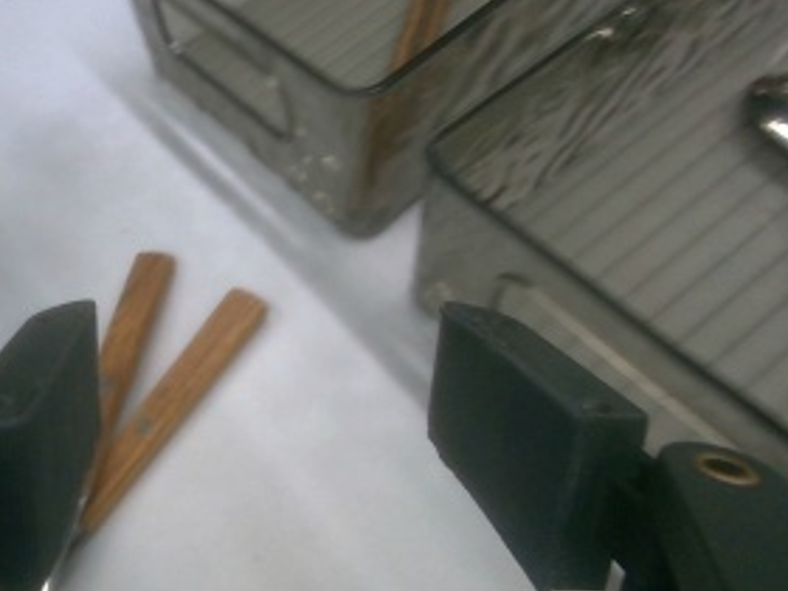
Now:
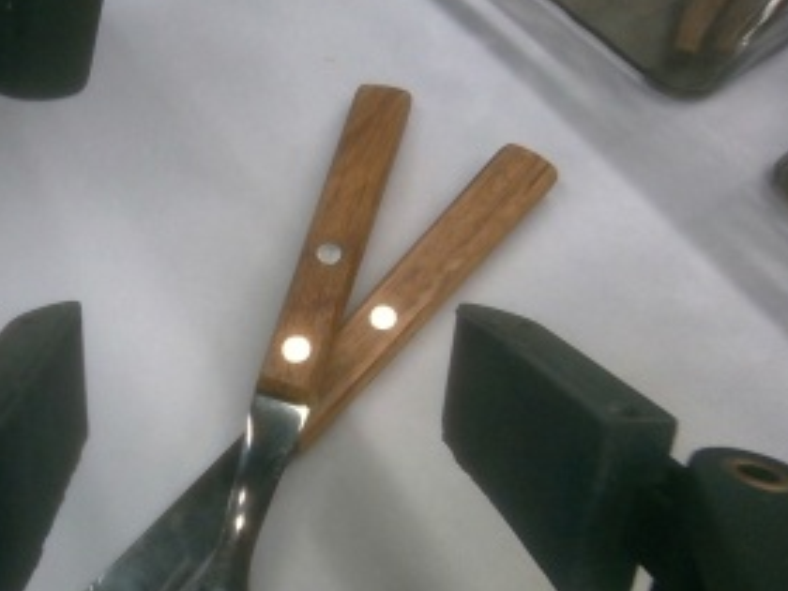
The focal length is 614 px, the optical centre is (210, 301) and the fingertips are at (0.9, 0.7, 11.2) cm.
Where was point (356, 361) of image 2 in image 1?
[122, 463]
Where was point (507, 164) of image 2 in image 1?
[230, 304]
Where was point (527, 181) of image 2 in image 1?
[242, 315]
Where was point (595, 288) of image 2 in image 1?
[298, 386]
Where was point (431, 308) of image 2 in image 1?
[178, 417]
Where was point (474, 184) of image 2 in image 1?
[208, 321]
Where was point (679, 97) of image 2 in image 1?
[358, 236]
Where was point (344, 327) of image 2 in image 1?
[116, 439]
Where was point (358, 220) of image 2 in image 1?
[124, 359]
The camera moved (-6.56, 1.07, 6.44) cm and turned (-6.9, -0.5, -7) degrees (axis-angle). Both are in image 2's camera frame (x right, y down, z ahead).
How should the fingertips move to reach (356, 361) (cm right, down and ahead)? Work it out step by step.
Same point in image 1: (122, 463)
Lens distortion: small
With the camera's turn undone = (122, 463) rotated by (6.9, 0.5, 7) degrees = (115, 375)
Disparity in x = 115 - 356 = -241 px
Pixels from centre = 115 - 210 = -95 px
Depth = (focal length · move right - pixels from centre · move ahead) / disparity = (614 · (-6.56) - (-95) · 6.44) / (-241) = (-4027.84 - (-611.8)) / (-241) = -3416.04 / (-241) = 14.2 cm
Right of the camera = (x - centre x) · depth / focal length = (356 - 210) · 14.2 / 614 = 3.4 cm
Down from the camera = (y - centre y) · depth / focal length = (361 - 301) · 14.2 / 614 = 1.4 cm
From the fingertips = (right, down, depth) - fingertips = (3.4, 1.4, 14.2) - (0.9, 0.7, 11.2) = (2.5, 0.7, 3.0) cm
Would the fingertips close on that exact spot? no
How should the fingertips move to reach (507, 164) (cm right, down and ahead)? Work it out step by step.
Same point in image 1: (230, 304)
Lens distortion: small
With the camera's turn undone = (230, 304) rotated by (6.9, 0.5, 7) degrees = (240, 233)
Disparity in x = 240 - 507 = -267 px
Pixels from centre = 240 - 210 = 30 px
Depth = (focal length · move right - pixels from centre · move ahead) / disparity = (614 · (-6.56) - 30 · 6.44) / (-267) = (-4027.84 - 193.2) / (-267) = -4221.04 / (-267) = 15.8 cm
Right of the camera = (x - centre x) · depth / focal length = (507 - 210) · 15.8 / 614 = 7.6 cm
Down from the camera = (y - centre y) · depth / focal length = (164 - 301) · 15.8 / 614 = -3.5 cm
From the fingertips = (right, down, depth) - fingertips = (7.6, -3.5, 15.8) - (0.9, 0.7, 11.2) = (6.7, -4.2, 4.6) cm
Would the fingertips close on that exact spot? no
